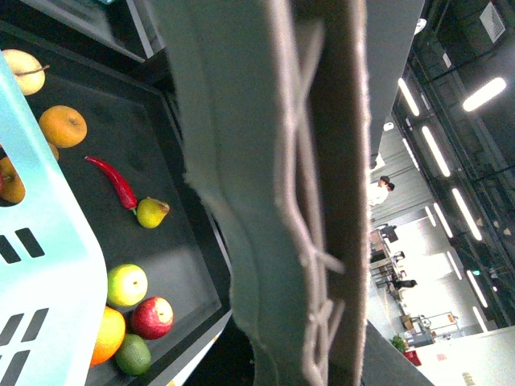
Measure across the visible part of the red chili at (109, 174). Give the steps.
Actual span ≈ 13.2 cm
Edge pixels: (95, 157), (135, 207)
Apparent span = √((135 − 95)² + (207 − 157)²) = 64 px
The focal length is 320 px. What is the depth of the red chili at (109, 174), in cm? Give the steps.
Distance from the camera = focal length × actual span / apparent span = 320 × 13.2 / 64 = 66.0 cm
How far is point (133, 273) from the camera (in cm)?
58.4
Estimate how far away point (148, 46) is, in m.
1.085
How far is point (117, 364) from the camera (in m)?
0.542
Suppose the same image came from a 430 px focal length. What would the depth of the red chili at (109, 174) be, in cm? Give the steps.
Distance from the camera = focal length × actual span / apparent span = 430 × 13.2 / 64 = 88.7 cm
